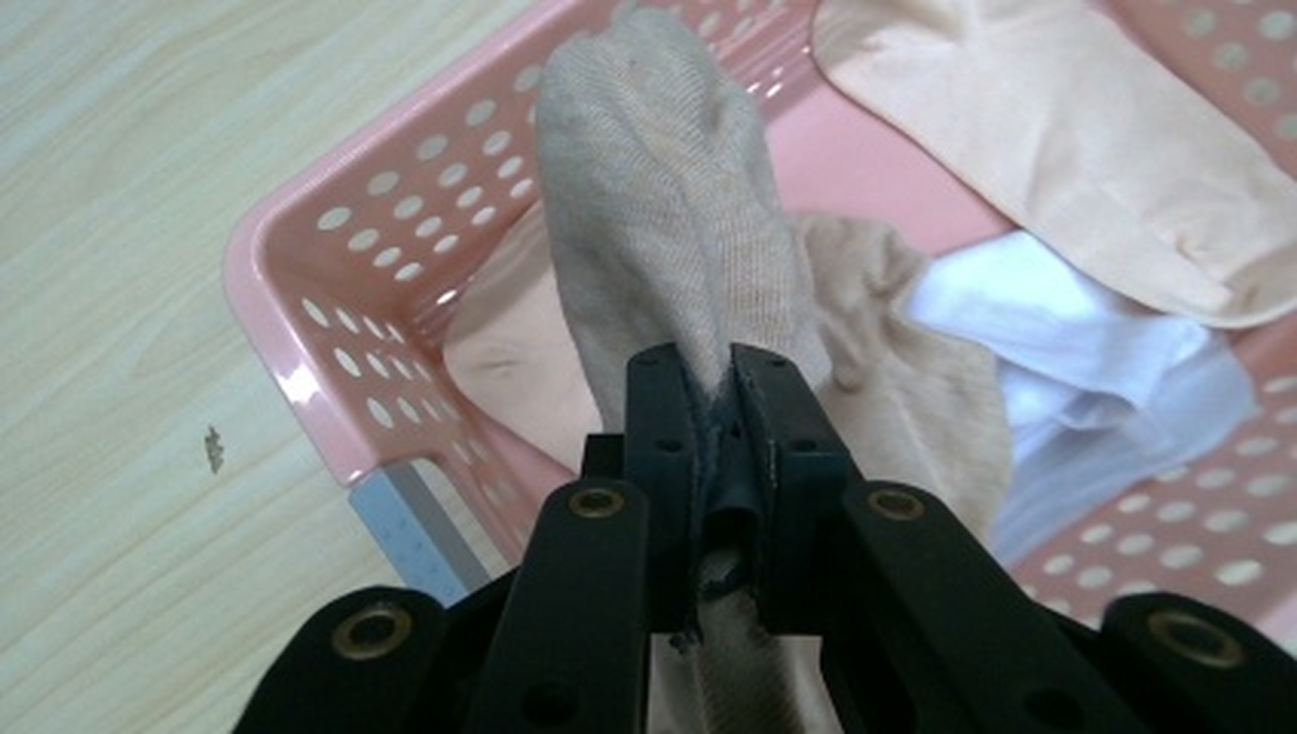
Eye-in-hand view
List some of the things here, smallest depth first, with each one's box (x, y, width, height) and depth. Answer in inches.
pink plastic basket: [226, 0, 1071, 636], 7.4 in
white sock: [905, 232, 349, 331], 7.5 in
beige sock: [444, 208, 159, 266], 8.8 in
beige sock: [814, 0, 483, 327], 9.1 in

